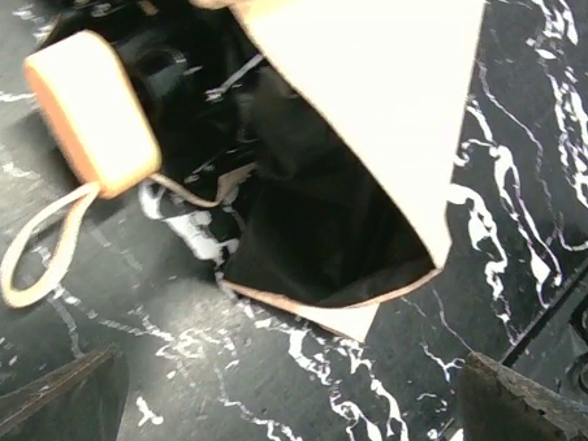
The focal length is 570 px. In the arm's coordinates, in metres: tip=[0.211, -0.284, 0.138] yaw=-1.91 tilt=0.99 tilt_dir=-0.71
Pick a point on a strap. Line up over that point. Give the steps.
Strap: pixel (21, 298)
Going straight down, the gripper lands at: (160, 336)
Gap right in the image ≈ -0.057 m
Gap up in the image ≈ 0.017 m
Image right, in the arm's axes = (cos(yaw), sin(yaw)) = (cos(-1.91), sin(-1.91)) = (-0.333, -0.943)
Image up, in the arm's axes = (-sin(yaw), cos(yaw)) = (0.943, -0.333)
Move = gap right × image right + gap up × image up = -0.057 × (-0.333, -0.943) + 0.017 × (0.943, -0.333) = (0.035, 0.048) m
New position = tip + move = (0.211, -0.284) + (0.035, 0.048) = (0.246, -0.236) m
Length of the move = √(0.035² + 0.048²) = 0.059 m
Lined up before the move (within 0.02 m)? 0.059 ≥ 0.02, so no
